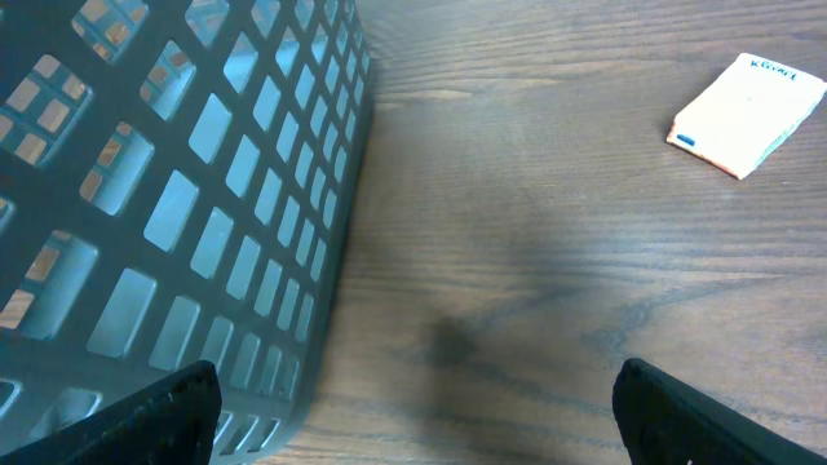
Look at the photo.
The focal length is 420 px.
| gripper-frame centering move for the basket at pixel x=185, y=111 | left 8 cm, up 5 cm |
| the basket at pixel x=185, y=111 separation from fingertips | 11 cm |
